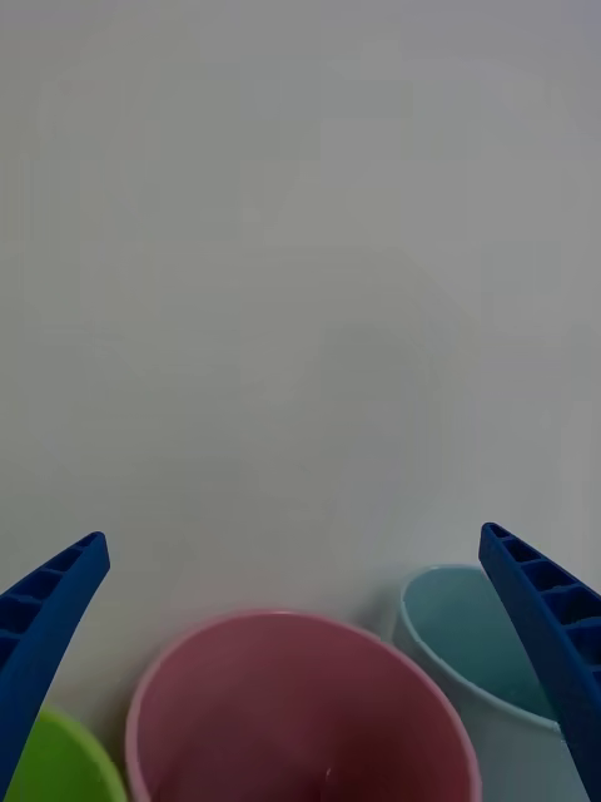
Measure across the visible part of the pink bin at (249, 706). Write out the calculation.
Actual size ~ 16.4 cm
Opposite edges: (132, 707), (451, 707)
Size in the image = 451 - 132 = 319 px
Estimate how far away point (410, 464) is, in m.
0.373
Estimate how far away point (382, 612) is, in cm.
39.6
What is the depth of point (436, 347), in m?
0.354
